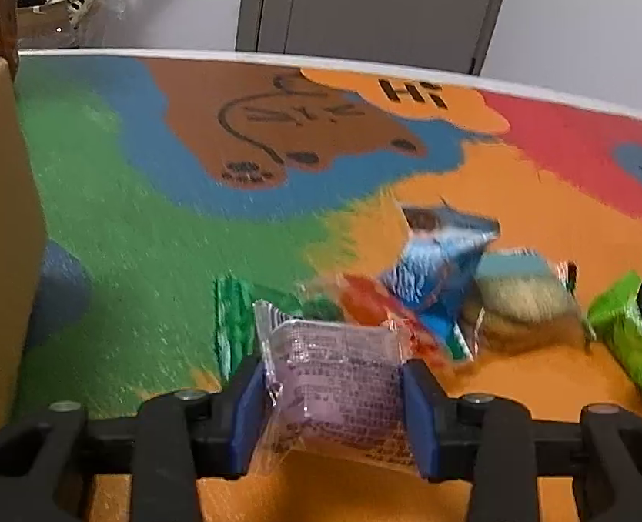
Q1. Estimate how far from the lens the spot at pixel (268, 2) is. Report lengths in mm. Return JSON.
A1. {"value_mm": 1696}

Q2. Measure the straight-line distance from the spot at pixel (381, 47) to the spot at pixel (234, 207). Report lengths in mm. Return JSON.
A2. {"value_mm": 1733}

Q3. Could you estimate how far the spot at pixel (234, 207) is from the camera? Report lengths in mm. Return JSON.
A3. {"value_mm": 284}

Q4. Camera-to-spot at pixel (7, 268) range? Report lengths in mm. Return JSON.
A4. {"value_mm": 155}

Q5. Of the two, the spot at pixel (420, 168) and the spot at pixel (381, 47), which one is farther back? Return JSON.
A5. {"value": "spot at pixel (381, 47)"}

